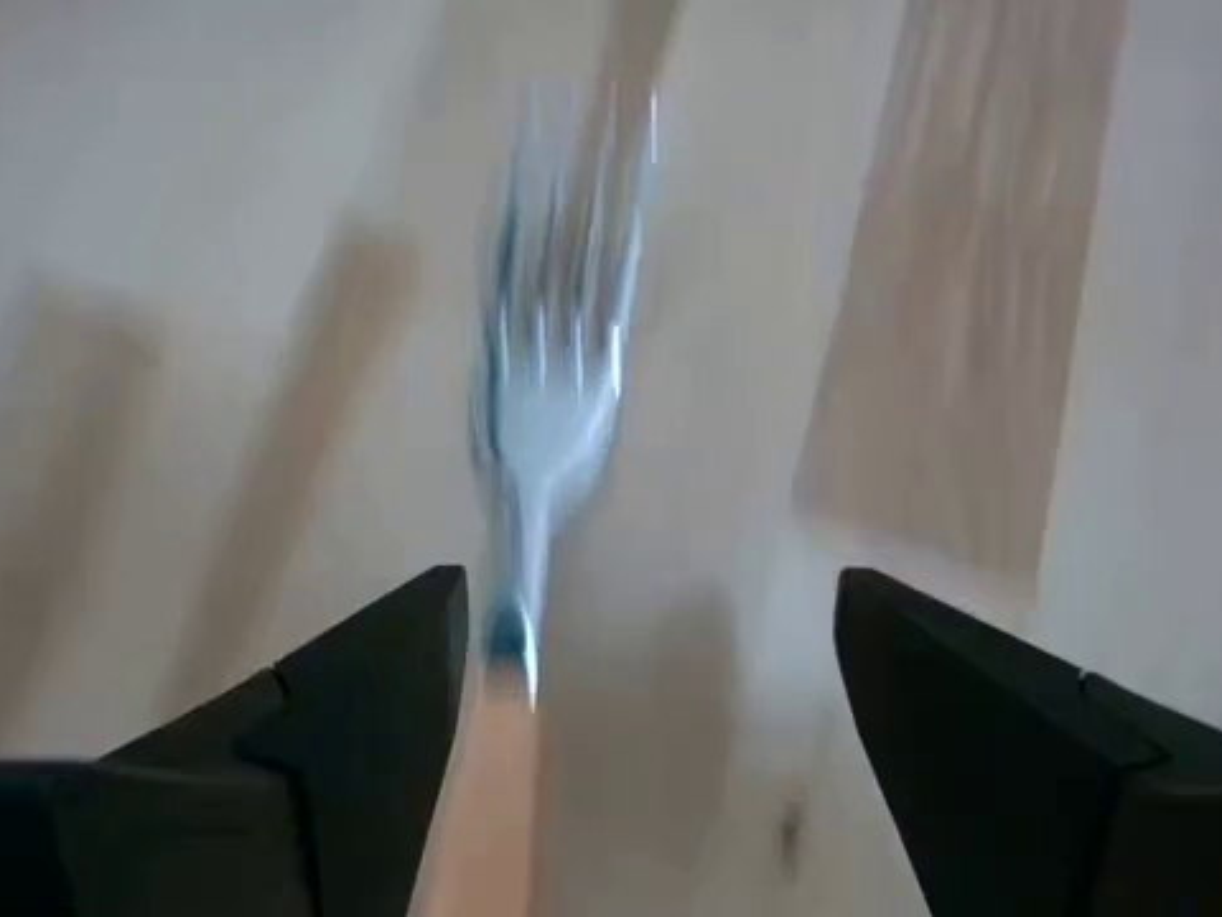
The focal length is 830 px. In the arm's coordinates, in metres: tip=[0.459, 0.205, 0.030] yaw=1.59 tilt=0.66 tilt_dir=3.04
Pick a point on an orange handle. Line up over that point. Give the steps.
Orange handle: at (492, 727)
Where the gripper would land: (629, 624)
Gap right in the image: about -0.021 m
Gap up in the image: about -0.016 m
Image right, in the arm's axes = (cos(yaw), sin(yaw)) = (cos(1.59), sin(1.59)) = (-0.019, 1.000)
Image up, in the arm's axes = (-sin(yaw), cos(yaw)) = (-1.000, -0.019)
Move = gap right * image right + gap up * image up = -0.021 * (-0.019, 1.000) + (-0.016) * (-1.000, -0.019) = (0.016, -0.021) m
Target = tip + move = (0.459, 0.205) + (0.016, -0.021) = (0.475, 0.184) m
Length of the move = sqrt(0.016^2 + (-0.021)^2) = 0.026 m
Already lined up (within 0.02 m)? 0.026 >= 0.02, so no
